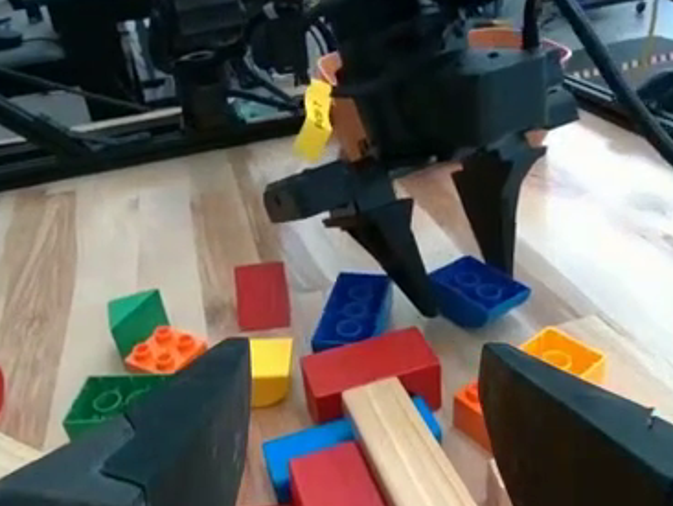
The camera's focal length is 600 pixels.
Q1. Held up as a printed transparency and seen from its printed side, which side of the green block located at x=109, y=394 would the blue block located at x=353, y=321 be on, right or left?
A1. right

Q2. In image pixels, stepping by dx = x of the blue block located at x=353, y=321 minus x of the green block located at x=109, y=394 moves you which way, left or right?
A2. right

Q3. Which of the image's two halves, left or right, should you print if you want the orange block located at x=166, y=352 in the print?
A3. left

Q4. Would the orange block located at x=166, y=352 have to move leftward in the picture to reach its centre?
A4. no

